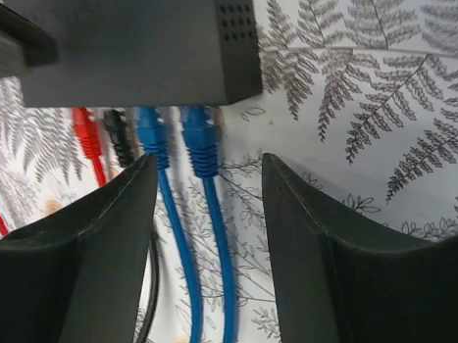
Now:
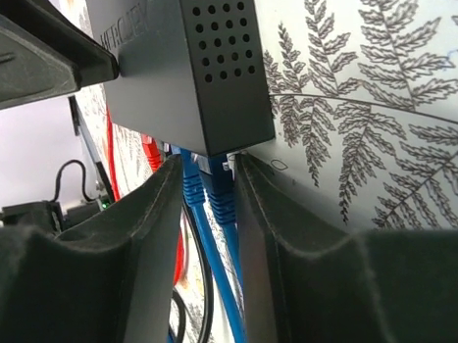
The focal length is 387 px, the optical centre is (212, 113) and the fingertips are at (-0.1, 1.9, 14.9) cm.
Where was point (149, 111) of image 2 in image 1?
[108, 84]
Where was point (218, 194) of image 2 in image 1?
[204, 148]
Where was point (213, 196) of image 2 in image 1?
[198, 151]
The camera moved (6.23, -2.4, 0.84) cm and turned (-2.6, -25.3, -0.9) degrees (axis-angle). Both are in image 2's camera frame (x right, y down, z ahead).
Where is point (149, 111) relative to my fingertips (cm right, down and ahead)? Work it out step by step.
Same point in image 1: (108, 84)
Lens distortion: small
Corrected for the turn = (108, 84) rotated by (2.6, 25.3, 0.9) degrees = (283, 66)
Disparity in x = 283 − 149 = 134 px
Pixels from centre = 283 − 212 = 71 px
Depth = (focal length × move right − pixels from centre × move ahead) ÷ disparity = (387 × 6.23 − 71 × 0.84) ÷ 134 = (2411.01 − 59.64) ÷ 134 = 2351.37 ÷ 134 = 17.5 cm
Right of the camera = (x − centre x) × depth ÷ focal length = (149 − 212) × 17.5 ÷ 387 = -2.8 cm
Down from the camera = (y − centre y) × depth ÷ focal length = (111 − 113) × 17.5 ÷ 387 = -0.1 cm
Offset = (right, down, depth) − fingertips = (-2.8, -0.1, 17.5) − (-0.1, 1.9, 14.9) = (-2.7, -2.0, 2.6) cm
Would closing now pinch that exact spot? no
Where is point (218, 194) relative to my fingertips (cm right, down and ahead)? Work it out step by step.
Same point in image 1: (204, 148)
Lens distortion: small
Corrected for the turn = (204, 148) rotated by (2.6, 25.3, 0.9) degrees = (384, 134)
Disparity in x = 384 − 218 = 166 px
Pixels from centre = 384 − 212 = 172 px
Depth = (focal length × move right − pixels from centre × move ahead) ÷ disparity = (387 × 6.23 − 172 × 0.84) ÷ 166 = (2411.01 − 144.48) ÷ 166 = 2266.53 ÷ 166 = 13.7 cm
Right of the camera = (x − centre x) × depth ÷ focal length = (218 − 212) × 13.7 ÷ 387 = 0.2 cm
Down from the camera = (y − centre y) × depth ÷ focal length = (194 − 113) × 13.7 ÷ 387 = 2.9 cm
Offset = (right, down, depth) − fingertips = (0.2, 2.9, 13.7) − (-0.1, 1.9, 14.9) = (0.3, 1.0, -1.2) cm
Would closing now pinch that exact spot? yes
